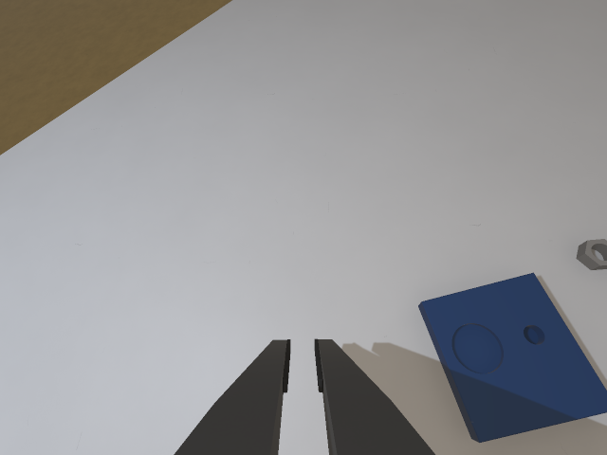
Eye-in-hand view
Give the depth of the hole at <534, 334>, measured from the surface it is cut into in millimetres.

7

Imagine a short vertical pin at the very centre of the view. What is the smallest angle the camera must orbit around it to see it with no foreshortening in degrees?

62

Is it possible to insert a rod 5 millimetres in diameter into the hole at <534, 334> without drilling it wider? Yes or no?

yes

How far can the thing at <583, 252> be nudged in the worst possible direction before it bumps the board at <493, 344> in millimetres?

34

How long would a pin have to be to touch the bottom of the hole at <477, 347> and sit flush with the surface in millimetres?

3

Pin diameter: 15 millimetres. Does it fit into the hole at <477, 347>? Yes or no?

yes

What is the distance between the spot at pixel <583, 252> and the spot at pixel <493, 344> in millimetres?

81

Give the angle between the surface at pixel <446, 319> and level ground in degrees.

0

